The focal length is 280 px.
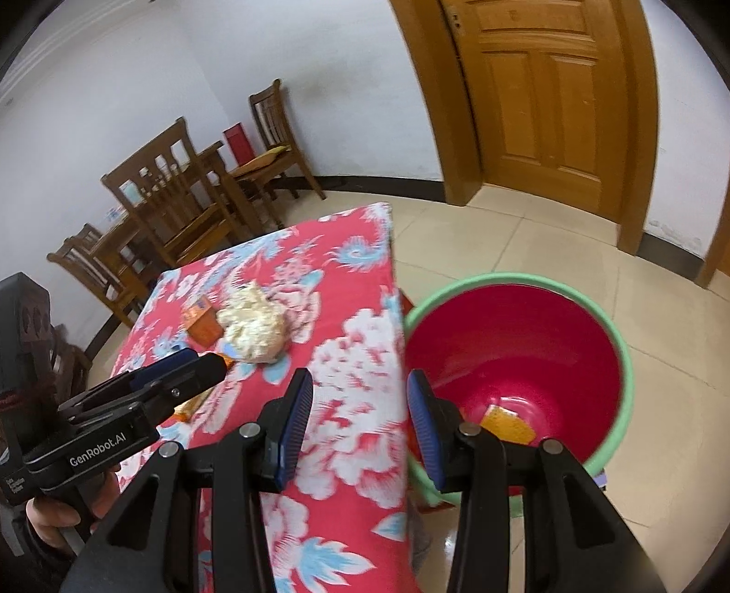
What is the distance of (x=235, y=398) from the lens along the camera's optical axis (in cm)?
26.4

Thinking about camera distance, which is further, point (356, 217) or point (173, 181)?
point (173, 181)

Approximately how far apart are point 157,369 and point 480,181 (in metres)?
1.60

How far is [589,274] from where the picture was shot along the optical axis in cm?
81.9

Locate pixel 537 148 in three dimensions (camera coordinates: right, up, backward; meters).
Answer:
(0.820, 0.706, -1.031)

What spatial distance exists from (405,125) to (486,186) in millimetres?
557

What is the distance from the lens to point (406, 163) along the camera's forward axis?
1.39 meters

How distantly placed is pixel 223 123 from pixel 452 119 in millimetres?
2191

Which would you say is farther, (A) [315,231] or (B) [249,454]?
(A) [315,231]

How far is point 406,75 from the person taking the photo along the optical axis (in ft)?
3.17

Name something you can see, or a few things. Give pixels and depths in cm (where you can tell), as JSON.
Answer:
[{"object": "bucket", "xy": [627, 367]}, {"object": "orange scrap", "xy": [507, 425], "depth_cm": 37.0}, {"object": "wad", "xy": [253, 328], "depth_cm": 25.8}]

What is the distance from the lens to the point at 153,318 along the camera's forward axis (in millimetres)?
459

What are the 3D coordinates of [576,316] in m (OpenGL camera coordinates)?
(0.228, -0.020, -0.244)

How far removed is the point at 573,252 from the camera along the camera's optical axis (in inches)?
35.83

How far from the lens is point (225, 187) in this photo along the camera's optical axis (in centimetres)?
125.5

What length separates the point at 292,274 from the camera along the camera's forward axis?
0.38 metres

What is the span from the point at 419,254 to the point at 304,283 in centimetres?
90.3

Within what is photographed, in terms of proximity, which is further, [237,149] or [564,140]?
[237,149]
